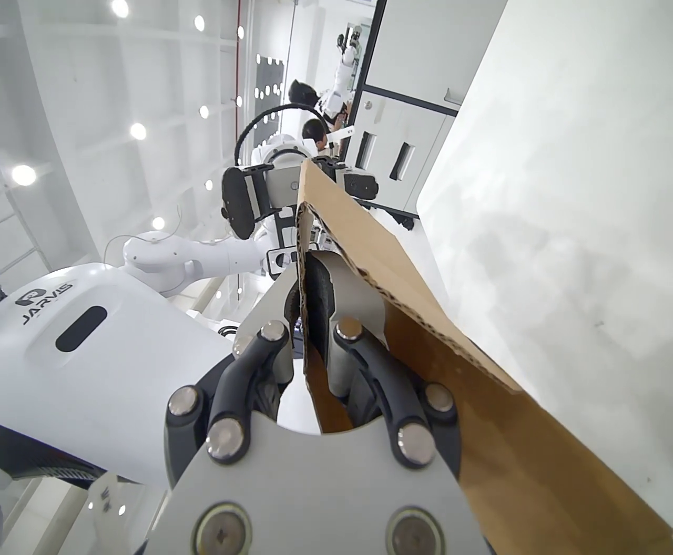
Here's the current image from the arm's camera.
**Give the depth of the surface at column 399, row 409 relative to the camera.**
About 6.2 cm

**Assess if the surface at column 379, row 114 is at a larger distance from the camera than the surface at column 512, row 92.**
Yes

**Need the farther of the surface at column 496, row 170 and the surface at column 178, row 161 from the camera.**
The surface at column 178, row 161

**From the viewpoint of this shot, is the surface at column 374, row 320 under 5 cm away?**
No

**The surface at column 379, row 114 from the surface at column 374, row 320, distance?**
About 87.0 cm

